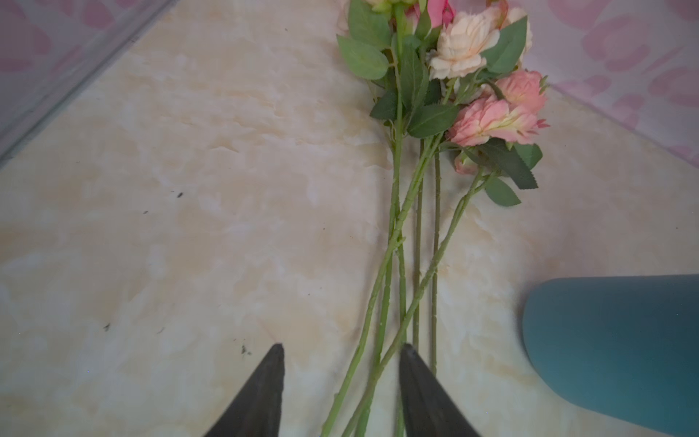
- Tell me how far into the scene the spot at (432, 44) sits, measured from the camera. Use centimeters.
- 24.3 centimeters
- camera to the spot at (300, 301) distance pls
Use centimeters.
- 20.2 centimeters
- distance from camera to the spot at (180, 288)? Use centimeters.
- 19.0 centimeters
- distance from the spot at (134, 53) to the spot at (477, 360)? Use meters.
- 0.421 meters
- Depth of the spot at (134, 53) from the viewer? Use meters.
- 0.242 meters
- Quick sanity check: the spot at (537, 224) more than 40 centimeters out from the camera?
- No
